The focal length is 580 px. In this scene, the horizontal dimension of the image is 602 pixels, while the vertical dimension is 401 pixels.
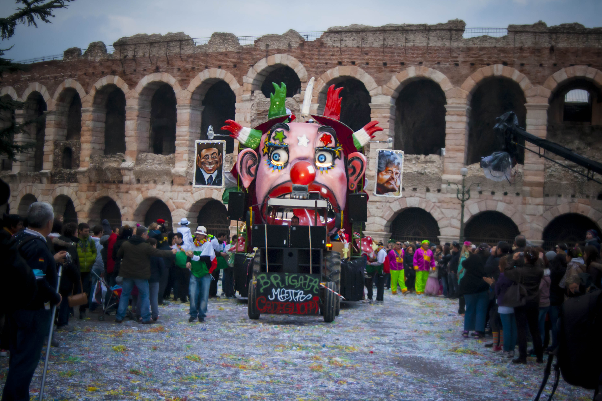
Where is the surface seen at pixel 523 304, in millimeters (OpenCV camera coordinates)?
(2820, 1318, 7395)

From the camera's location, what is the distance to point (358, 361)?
7.42 m

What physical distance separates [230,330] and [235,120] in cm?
1585

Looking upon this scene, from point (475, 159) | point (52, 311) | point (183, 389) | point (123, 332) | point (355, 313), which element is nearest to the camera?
point (52, 311)

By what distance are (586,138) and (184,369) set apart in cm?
1925

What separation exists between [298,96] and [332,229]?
450 inches

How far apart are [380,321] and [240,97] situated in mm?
14508

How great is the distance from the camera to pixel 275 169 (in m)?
11.9

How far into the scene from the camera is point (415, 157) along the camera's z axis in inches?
861

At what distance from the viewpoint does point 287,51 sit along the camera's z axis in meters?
23.0

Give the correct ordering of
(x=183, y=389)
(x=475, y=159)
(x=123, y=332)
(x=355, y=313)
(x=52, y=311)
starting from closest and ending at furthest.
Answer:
(x=52, y=311) < (x=183, y=389) < (x=123, y=332) < (x=355, y=313) < (x=475, y=159)

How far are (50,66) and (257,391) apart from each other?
25.8 m

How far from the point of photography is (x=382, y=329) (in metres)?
9.99

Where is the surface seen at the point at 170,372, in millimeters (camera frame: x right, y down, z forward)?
(-1445, 1913, 6469)

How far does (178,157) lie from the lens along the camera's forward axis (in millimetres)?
24156

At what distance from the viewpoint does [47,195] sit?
27.2 meters

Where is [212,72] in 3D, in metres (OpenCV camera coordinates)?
(-3.63, -5.24, 23.84)

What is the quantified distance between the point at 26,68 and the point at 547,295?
36.3 feet

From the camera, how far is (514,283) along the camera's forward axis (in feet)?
24.8

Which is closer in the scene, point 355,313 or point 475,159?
point 355,313

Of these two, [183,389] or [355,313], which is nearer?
[183,389]

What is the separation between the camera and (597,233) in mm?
16203

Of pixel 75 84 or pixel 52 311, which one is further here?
pixel 75 84
